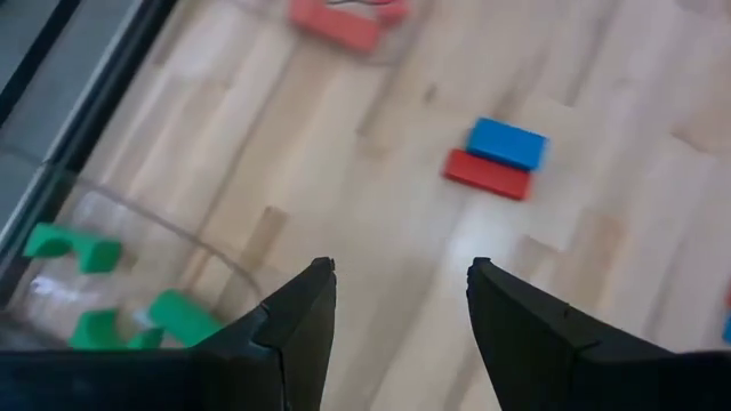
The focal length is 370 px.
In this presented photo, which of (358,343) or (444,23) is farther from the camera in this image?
(444,23)

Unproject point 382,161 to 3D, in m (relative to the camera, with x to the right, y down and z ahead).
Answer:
(0.013, -0.045, 0.348)

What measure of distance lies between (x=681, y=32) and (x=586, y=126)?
130 millimetres

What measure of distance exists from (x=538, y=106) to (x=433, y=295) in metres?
0.20

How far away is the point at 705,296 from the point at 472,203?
0.21 meters

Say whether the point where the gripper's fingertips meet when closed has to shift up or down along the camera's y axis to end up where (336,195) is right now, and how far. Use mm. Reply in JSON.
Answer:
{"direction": "up", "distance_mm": 31}

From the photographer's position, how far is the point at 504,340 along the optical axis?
0.08 m

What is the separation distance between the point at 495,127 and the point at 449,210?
8.3cm

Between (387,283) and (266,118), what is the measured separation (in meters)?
0.20

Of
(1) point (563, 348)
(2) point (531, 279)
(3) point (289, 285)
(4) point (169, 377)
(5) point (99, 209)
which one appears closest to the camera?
(4) point (169, 377)

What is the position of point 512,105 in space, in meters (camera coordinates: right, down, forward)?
(0.135, -0.098, 0.348)

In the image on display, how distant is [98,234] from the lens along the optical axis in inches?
13.94

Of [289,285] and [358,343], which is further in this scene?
[358,343]

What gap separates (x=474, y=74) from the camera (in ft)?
1.16

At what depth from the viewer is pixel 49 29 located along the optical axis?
1.239ft

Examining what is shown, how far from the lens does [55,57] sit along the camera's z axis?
374 mm

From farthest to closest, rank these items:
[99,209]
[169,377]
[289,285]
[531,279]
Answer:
1. [99,209]
2. [531,279]
3. [289,285]
4. [169,377]

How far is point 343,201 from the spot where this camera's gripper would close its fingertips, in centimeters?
24.0

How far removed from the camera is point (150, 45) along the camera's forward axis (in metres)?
0.37

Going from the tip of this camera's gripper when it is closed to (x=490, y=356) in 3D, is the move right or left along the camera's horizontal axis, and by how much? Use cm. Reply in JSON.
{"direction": "right", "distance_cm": 1.9}

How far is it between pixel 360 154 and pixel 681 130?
0.30 metres

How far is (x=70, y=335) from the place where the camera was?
1.130 feet

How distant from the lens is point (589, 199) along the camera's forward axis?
33.4 centimetres

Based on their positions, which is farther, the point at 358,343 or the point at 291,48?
the point at 291,48

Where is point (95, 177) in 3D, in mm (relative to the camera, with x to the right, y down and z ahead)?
(-269, -31, 361)

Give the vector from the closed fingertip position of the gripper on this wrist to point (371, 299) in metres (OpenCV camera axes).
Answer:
(-0.007, 0.063, 0.225)

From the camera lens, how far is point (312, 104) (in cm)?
35.8
